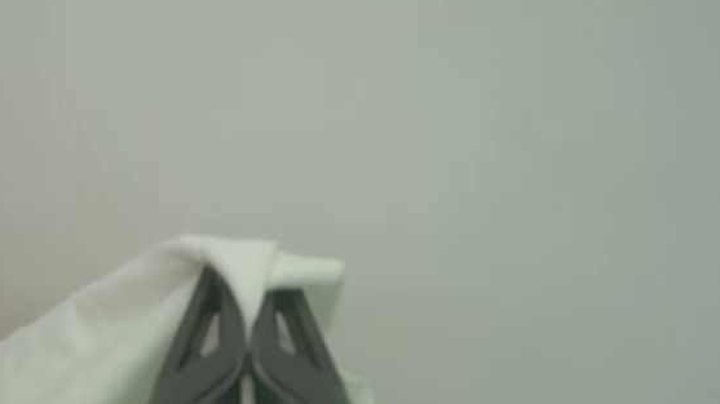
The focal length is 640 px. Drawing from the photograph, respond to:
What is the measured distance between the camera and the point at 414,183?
30.7 cm

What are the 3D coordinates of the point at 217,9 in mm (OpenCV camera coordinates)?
(-67, -91, 296)

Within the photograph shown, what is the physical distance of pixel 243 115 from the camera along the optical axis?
307mm

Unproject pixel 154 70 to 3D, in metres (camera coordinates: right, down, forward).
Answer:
(-0.102, -0.066, 0.305)

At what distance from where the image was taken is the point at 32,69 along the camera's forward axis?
0.308 meters

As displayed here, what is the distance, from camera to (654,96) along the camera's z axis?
0.955ft

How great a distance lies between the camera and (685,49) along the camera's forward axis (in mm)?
288

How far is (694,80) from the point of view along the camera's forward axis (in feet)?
0.948

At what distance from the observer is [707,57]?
0.288m

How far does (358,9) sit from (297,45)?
3.2cm

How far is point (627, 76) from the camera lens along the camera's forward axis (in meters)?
0.290

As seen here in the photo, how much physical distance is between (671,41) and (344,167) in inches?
5.66

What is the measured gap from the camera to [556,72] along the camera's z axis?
29.2 cm

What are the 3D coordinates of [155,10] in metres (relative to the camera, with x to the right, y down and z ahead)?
(-0.099, -0.093, 0.298)
